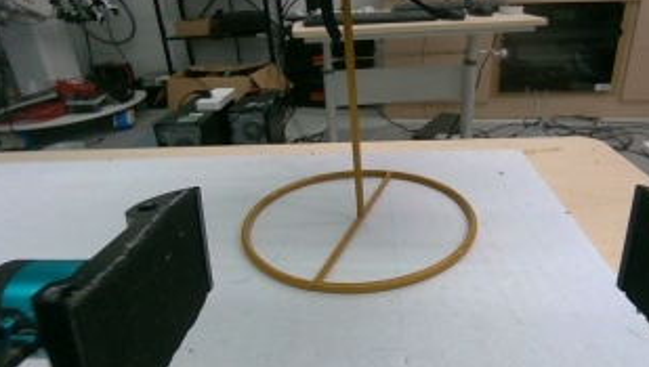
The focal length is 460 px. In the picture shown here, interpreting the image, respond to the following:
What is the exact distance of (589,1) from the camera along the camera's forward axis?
7.273 ft

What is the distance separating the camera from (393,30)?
4.519 feet

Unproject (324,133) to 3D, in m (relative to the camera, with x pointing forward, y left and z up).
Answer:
(2.405, -0.005, 0.263)

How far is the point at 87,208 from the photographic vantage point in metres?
0.37

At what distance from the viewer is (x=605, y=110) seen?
2401mm

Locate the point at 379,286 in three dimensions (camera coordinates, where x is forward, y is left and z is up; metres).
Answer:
(0.244, -0.030, -0.055)

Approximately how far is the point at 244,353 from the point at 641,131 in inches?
103.24

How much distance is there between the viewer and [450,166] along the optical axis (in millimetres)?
390

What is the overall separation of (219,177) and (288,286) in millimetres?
177

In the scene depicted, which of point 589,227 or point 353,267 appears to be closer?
point 353,267

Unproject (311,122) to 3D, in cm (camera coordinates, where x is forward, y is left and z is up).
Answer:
(257.3, 6.4, 34.0)

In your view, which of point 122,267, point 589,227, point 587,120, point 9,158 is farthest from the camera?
point 587,120

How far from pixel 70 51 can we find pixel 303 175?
303.9 cm

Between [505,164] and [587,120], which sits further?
[587,120]

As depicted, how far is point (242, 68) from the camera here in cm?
287.2

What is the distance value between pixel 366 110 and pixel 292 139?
66.5 centimetres

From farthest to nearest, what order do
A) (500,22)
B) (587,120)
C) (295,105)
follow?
(295,105) → (587,120) → (500,22)

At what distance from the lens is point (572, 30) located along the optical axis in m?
2.32

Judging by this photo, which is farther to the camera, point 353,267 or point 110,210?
point 110,210

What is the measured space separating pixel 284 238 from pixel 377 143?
191 mm

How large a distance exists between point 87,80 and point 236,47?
94.0 centimetres

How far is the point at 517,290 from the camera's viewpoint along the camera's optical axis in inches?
9.18

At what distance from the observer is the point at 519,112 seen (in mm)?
2508
